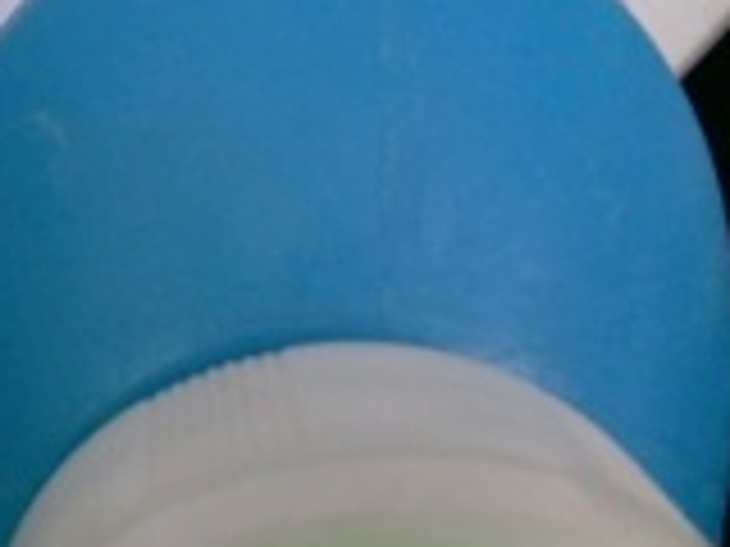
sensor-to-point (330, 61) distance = 86 millimeters.
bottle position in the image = (312, 271)
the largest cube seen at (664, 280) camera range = No largest cube visible.
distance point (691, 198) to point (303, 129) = 40 millimeters.
